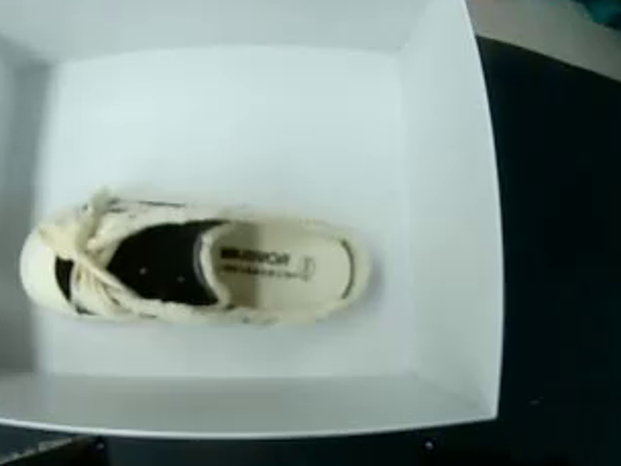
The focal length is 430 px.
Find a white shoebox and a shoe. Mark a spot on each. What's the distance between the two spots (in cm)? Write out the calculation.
White shoebox: pixel (298, 78), depth ≈ 34.3 cm
Shoe: pixel (117, 257), depth ≈ 28.0 cm
Difference in the image plane ≈ 20.9 cm
Depth difference = 34.3 - 28.0 = 6.3 cm
Straight-line distance = √(difference in the image plane² + depth difference²) = √(20.9² + 6.3²) = 21.8 cm
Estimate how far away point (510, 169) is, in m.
0.348
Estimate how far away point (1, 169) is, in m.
0.338
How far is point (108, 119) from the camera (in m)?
0.342
